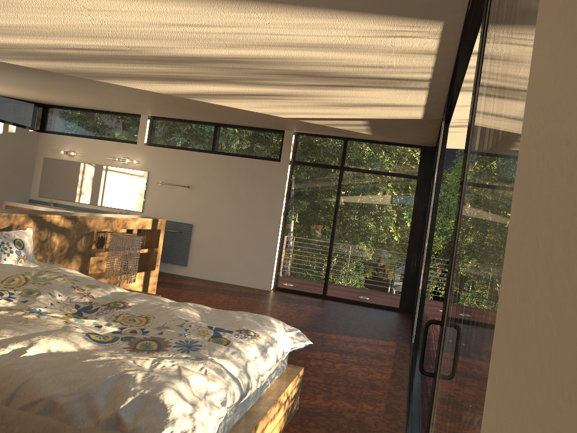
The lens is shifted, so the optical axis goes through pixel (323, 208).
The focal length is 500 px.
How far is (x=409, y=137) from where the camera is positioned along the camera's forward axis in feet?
21.7

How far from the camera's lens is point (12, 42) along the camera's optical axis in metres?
3.11

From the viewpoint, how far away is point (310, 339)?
504 cm

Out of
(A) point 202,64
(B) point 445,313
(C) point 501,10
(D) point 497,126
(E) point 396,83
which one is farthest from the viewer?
(E) point 396,83

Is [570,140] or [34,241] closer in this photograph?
[570,140]

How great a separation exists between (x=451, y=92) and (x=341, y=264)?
12.4 ft

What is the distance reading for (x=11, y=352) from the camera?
73.4 inches

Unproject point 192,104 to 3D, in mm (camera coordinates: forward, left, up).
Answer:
(5001, 1314, 1054)

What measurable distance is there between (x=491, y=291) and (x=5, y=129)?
8902mm

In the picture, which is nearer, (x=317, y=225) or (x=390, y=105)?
(x=390, y=105)

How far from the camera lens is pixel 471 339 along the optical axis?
0.83 m

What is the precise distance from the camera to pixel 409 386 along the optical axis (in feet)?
12.9

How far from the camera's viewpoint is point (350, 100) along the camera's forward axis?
4639 mm

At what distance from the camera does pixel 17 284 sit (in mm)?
2729

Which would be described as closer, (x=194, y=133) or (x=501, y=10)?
(x=501, y=10)

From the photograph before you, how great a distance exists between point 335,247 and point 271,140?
1951mm

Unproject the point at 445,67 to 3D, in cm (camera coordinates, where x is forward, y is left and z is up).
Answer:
(371, -91, 105)

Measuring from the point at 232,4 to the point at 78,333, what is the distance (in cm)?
178

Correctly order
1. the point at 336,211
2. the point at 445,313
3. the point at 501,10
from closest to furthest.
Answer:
1. the point at 501,10
2. the point at 445,313
3. the point at 336,211

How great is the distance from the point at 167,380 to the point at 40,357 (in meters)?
0.52

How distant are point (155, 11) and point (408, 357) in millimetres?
3752

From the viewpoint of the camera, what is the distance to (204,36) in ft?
10.0

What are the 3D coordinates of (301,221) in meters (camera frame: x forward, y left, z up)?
(7.69, 0.33, -0.20)
